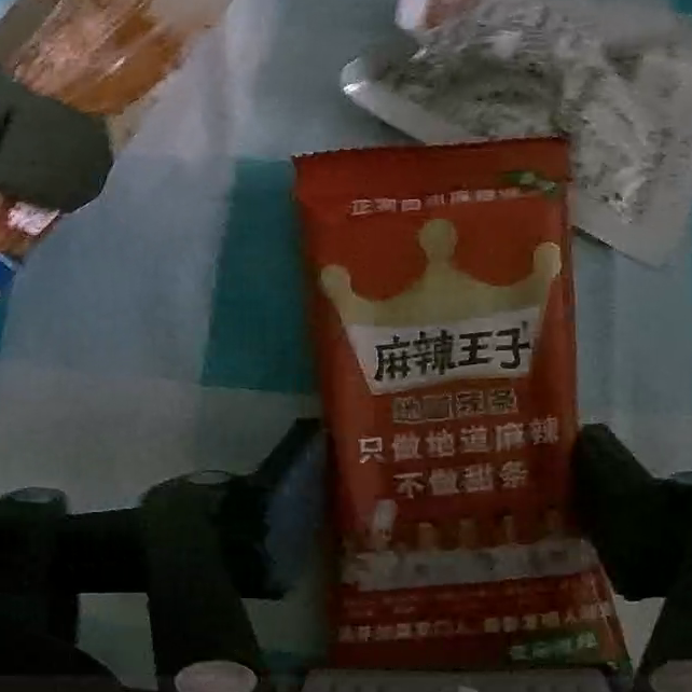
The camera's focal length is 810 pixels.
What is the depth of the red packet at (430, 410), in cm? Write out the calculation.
Physical span: about 4.2 cm
Endpoints: (326, 419), (575, 400)
Span in pixels = sqrt((575 - 326)^2 + (419 - 400)^2) = 250 px
Depth = focal length * physical span / span in pixels = 810 * 4.2 / 250 = 13.6 cm
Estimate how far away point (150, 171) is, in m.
0.189
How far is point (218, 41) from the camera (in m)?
0.205
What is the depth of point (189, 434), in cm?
16.4
